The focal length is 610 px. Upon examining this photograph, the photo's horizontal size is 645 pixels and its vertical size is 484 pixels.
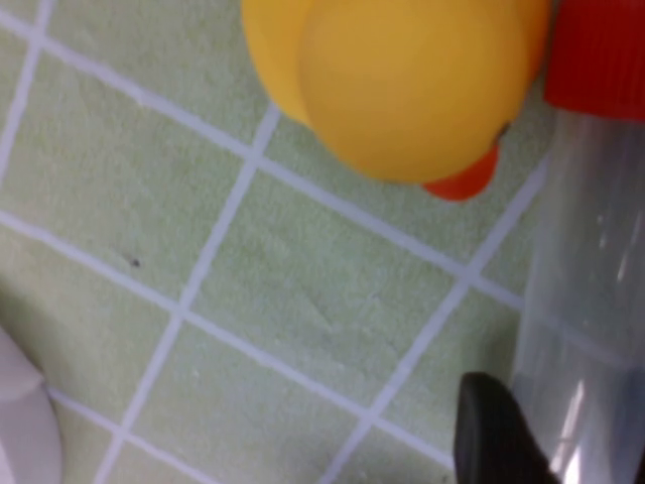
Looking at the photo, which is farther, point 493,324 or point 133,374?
point 133,374

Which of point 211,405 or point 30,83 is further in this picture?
point 211,405

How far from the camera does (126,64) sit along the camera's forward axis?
12.8cm

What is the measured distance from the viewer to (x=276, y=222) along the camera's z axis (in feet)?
0.437

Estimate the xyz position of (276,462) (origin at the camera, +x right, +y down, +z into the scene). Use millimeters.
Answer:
(-10, 55, 157)

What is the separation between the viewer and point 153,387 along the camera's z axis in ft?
0.516

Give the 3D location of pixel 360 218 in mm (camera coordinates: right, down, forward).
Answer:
(10, -7, 129)

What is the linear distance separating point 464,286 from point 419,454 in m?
0.044

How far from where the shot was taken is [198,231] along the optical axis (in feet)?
0.453

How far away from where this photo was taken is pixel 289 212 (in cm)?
13.2

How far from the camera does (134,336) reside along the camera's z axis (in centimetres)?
15.3

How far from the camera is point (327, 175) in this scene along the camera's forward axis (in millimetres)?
128

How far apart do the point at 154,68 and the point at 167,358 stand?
70 millimetres

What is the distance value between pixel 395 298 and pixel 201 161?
52 mm

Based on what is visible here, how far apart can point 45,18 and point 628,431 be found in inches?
5.54

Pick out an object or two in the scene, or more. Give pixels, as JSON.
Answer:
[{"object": "test tube", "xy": [585, 292]}]

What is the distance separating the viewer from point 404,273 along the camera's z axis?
130mm

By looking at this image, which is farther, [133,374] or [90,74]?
[133,374]
